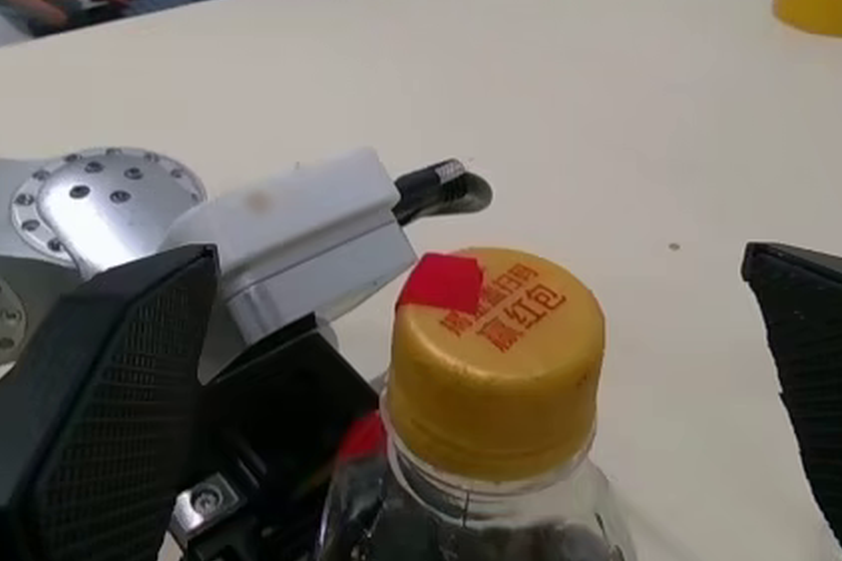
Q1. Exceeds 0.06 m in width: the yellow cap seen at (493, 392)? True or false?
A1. false

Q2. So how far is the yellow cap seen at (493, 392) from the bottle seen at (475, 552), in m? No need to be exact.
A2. 0.03 m

